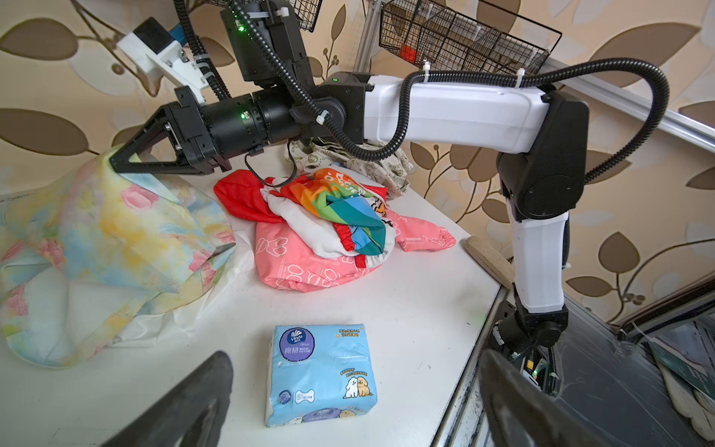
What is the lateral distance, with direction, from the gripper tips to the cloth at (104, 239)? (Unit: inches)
left 9.8 in
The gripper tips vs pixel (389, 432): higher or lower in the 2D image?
higher
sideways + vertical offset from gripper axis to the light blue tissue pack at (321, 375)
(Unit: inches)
left 1.6 in; down 8.3 in
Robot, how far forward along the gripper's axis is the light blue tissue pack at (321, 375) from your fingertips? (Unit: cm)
about 13.8 cm
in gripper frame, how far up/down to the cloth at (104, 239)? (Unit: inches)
down 1.5 in
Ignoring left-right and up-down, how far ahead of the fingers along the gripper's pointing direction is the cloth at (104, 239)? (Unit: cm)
about 15.6 cm
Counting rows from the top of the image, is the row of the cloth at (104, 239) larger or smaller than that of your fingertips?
smaller
